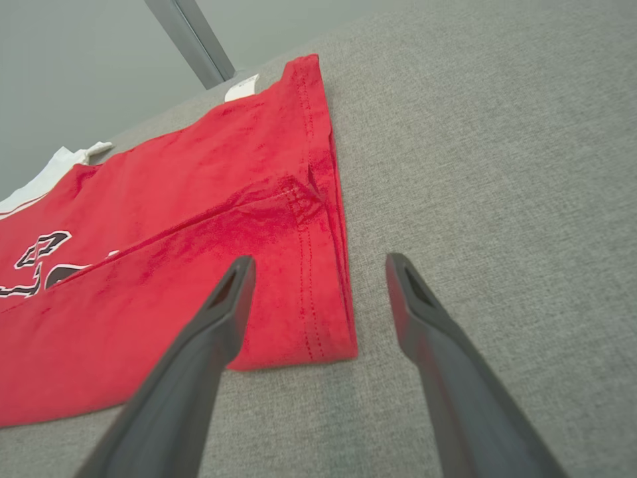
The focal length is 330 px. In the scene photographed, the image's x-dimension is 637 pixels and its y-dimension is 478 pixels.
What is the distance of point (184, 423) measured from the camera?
6.0cm

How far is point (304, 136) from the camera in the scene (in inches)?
8.22

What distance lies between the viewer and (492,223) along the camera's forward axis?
146 millimetres

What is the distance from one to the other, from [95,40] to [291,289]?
2.038 ft

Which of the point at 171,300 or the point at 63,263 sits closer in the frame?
the point at 171,300

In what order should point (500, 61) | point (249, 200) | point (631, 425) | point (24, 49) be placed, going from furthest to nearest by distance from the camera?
point (24, 49) → point (500, 61) → point (249, 200) → point (631, 425)

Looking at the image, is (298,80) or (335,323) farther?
(298,80)

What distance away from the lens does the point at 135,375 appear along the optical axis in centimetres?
15.5

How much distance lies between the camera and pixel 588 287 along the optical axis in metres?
0.122

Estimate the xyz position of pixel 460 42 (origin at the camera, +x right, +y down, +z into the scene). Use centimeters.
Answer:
(9.8, -13.5, 22.5)

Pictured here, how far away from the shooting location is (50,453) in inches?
6.22

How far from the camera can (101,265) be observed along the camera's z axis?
188 mm

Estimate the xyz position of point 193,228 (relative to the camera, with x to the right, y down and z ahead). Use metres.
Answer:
(-0.066, -0.005, 0.172)

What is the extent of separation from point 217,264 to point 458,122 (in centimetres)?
15.2

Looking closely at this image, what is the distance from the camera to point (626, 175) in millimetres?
138

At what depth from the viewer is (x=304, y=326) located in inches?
5.55

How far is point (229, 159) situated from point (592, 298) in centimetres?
20.4

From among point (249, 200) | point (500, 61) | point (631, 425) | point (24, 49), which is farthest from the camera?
point (24, 49)

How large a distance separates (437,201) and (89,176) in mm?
290

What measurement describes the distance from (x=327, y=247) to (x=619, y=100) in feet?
0.526

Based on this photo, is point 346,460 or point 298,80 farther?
point 298,80

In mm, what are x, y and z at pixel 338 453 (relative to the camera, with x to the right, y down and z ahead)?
(8, 79, 121)

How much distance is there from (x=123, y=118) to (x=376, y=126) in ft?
2.051
